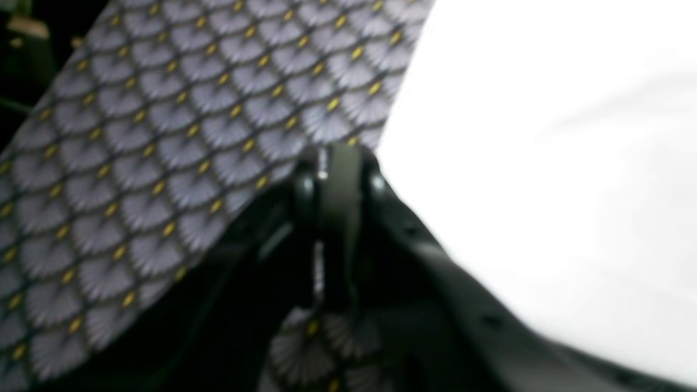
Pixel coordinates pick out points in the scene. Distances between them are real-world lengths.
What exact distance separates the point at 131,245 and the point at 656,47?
326mm

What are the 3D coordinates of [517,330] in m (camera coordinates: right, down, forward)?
(0.026, 0.021, 0.062)

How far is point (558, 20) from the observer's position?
25.3 centimetres

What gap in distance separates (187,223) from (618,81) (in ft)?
0.833

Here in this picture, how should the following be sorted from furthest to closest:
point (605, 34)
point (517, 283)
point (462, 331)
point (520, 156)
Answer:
point (605, 34) > point (520, 156) > point (517, 283) > point (462, 331)

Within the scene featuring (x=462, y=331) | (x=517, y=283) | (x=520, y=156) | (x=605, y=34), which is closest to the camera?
(x=462, y=331)

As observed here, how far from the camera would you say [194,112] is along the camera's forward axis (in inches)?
9.61

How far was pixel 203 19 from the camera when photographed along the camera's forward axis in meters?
0.275

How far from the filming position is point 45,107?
251 millimetres

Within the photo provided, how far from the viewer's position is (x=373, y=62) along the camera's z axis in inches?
9.84

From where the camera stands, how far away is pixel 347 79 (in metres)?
0.246

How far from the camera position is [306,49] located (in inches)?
10.16

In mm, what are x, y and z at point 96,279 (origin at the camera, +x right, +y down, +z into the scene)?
(-137, 46, 206)

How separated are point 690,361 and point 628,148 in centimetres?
10.1

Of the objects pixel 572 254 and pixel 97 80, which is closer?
pixel 572 254

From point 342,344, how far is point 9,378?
17.0 cm

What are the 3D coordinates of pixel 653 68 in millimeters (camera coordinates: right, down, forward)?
(175, -73, 232)

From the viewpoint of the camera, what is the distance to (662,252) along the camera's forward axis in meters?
0.187

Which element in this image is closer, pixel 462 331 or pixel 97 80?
pixel 462 331

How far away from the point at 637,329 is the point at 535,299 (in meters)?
0.041

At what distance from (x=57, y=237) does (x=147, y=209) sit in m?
0.054

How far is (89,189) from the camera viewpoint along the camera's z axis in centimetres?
22.7
